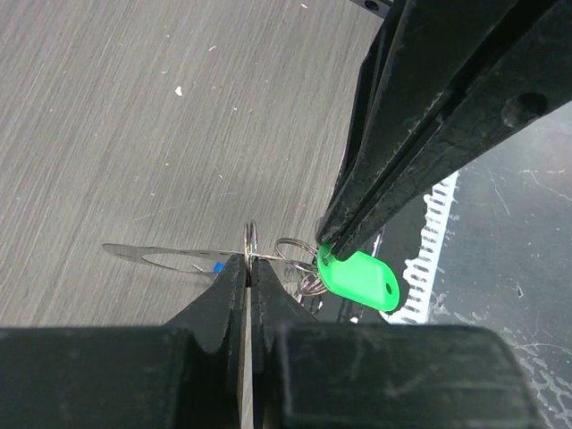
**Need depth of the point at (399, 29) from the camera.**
94 mm, roughly.

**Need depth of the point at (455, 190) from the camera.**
441 mm, roughly.

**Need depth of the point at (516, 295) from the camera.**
427 mm, roughly.

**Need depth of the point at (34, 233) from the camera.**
347 mm, roughly.

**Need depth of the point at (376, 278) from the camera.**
159 mm, roughly.

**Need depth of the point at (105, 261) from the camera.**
355 mm, roughly.

